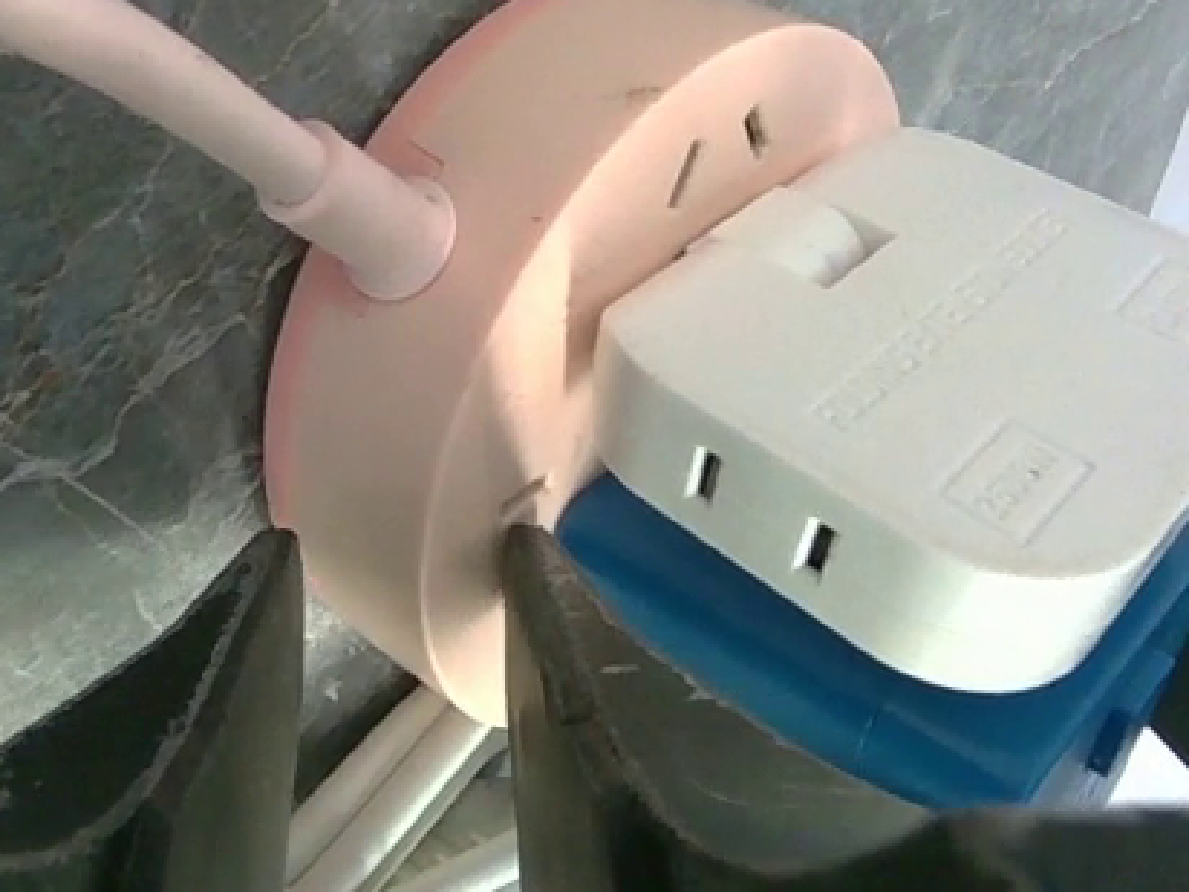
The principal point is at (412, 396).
Q1. With the camera at the origin and axes x right, y down, z forward, what are the coordinates of the white adapter in cm?
A1. (5.4, -0.2, 12.7)

Q2. Write the position of the blue cube socket relative to the camera as x, y, z, in cm, using the axes x right, y down, z forward.
A2. (5.3, 3.5, 12.6)

